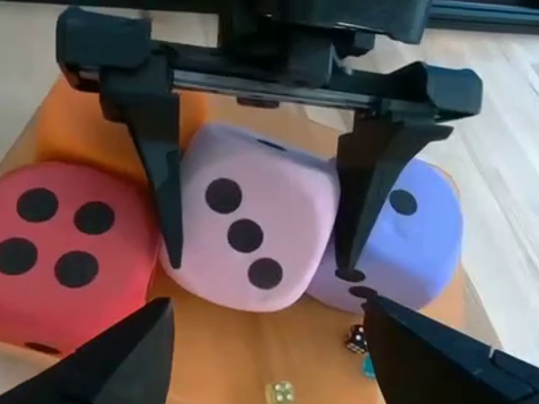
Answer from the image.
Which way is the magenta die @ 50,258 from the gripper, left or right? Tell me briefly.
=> Left, I think.
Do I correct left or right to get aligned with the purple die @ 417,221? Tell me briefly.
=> For the purple die @ 417,221, it's right.
